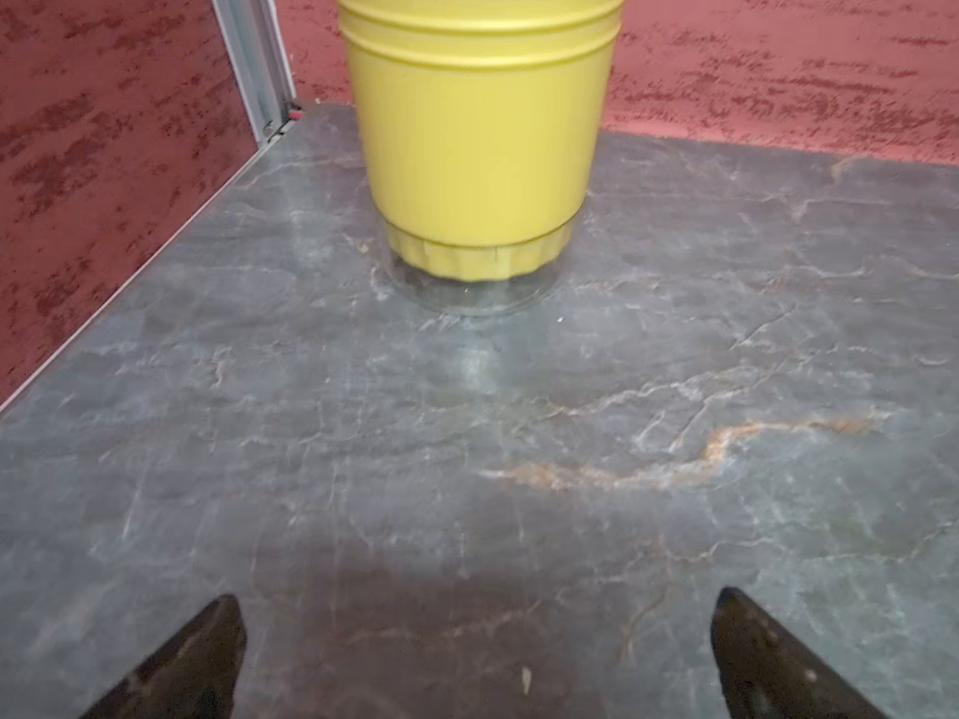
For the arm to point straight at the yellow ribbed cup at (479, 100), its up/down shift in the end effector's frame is 3.4 inches up.
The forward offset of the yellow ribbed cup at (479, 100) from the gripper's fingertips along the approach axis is 4.8 inches.
